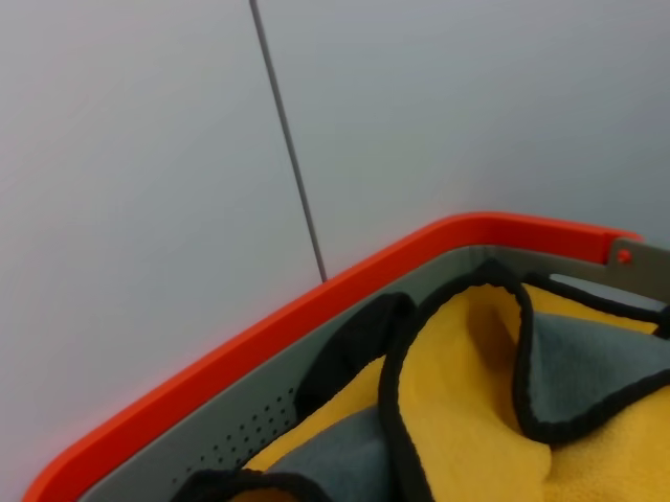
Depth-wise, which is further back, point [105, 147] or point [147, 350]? point [147, 350]
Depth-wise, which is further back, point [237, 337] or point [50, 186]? point [237, 337]
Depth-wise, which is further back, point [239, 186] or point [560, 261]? point [560, 261]
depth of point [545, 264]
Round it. ~18 inches
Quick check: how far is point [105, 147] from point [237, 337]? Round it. ~6 inches
